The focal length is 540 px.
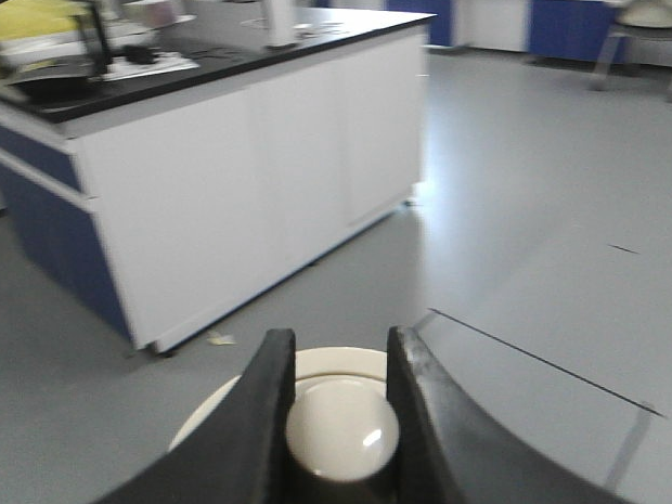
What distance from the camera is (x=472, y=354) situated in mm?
1558

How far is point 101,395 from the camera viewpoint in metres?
1.496

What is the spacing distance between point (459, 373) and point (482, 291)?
403 millimetres

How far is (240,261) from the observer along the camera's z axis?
1.687 metres

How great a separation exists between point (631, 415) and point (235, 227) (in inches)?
46.18

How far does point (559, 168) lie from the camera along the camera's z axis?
8.581 ft

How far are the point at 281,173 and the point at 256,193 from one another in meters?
0.113

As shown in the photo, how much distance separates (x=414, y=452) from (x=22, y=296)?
2132 millimetres

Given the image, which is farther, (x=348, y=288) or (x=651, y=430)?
(x=348, y=288)

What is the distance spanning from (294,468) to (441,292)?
1757 mm

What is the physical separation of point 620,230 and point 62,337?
203.0 cm

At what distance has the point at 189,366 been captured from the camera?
5.155 feet

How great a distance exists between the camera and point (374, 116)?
1951 mm

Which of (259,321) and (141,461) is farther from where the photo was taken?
(259,321)

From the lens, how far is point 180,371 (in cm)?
156.0

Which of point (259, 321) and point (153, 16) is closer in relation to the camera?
point (259, 321)

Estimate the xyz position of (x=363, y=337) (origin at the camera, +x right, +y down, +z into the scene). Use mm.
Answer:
(85, 260, 1644)

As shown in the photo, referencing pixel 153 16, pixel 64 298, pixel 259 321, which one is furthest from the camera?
pixel 153 16

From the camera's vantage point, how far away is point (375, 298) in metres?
1.806

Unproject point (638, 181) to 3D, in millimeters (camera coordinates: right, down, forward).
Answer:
(1382, -323, 2458)

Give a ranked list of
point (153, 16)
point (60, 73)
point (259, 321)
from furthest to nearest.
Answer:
point (153, 16) → point (259, 321) → point (60, 73)

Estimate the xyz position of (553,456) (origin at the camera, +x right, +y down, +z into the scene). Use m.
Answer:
(0.502, 0.473, 1.265)

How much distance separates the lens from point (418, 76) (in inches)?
81.90
